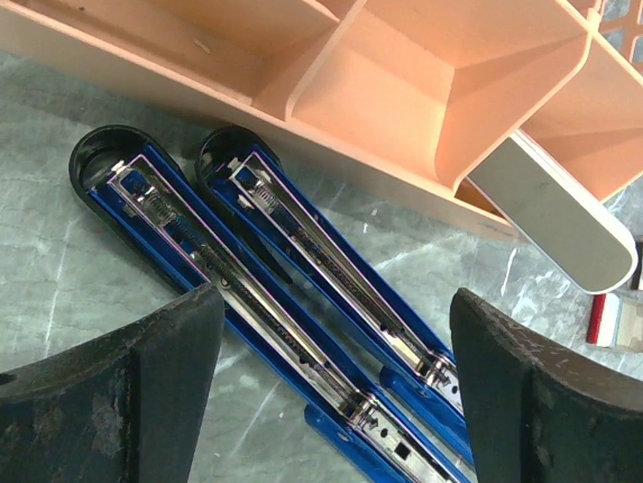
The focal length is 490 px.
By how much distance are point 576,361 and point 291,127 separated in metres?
0.11

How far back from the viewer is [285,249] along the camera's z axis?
0.614ft

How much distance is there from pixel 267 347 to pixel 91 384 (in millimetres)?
111

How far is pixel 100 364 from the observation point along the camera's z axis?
0.283 feet

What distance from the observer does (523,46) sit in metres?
0.18

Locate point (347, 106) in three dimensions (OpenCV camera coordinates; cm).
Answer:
(1.0, -5.2, 18.4)

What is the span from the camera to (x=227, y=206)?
0.17 metres

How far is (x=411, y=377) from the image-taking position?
0.22 metres

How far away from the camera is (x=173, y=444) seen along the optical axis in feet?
0.37

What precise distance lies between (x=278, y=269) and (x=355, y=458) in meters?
0.10

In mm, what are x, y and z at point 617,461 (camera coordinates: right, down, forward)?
(34, 26, 54)

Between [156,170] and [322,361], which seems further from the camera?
[322,361]

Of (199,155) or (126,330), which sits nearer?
(126,330)

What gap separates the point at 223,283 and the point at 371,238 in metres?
0.08

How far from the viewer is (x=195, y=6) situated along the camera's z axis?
0.502 feet

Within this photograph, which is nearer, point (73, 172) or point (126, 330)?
point (126, 330)

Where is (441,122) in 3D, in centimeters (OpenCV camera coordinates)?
(5.3, -5.2, 20.8)

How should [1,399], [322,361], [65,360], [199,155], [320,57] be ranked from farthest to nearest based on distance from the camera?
[322,361]
[199,155]
[320,57]
[65,360]
[1,399]

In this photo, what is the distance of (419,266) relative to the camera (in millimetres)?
245

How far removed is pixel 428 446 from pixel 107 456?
196 mm

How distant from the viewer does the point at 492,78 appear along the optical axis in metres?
0.19

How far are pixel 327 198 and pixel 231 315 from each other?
66mm

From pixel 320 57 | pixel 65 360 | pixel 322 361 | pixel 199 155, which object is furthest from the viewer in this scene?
pixel 322 361
